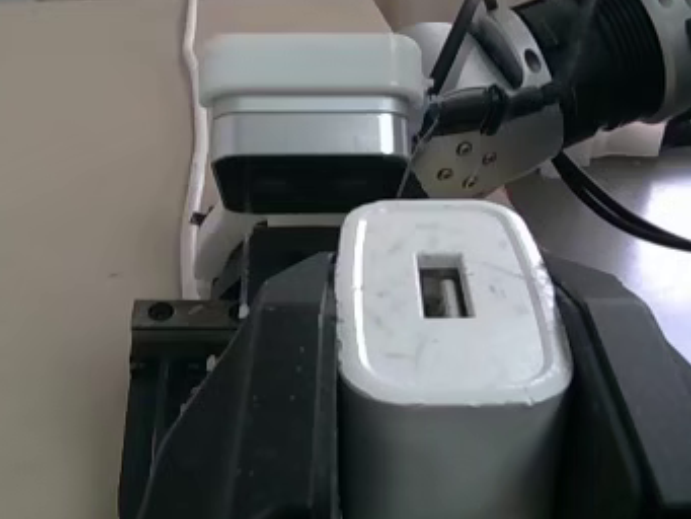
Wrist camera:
how far pixel 384,325 from pixel 576,27
Measure in inches. Return JSON. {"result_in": 8.8}
For pixel 529,134 and pixel 384,325, whose distance to the camera is larger? Return JSON. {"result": "pixel 529,134"}
closest to cam between pixel 576,27 and pixel 319,315? Return JSON. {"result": "pixel 319,315"}
Is it more than 5.4 in from the camera to pixel 325,347? Return JSON. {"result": false}
Could you check if pixel 199,412 is closer to the camera than 1 in? Return JSON. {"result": false}
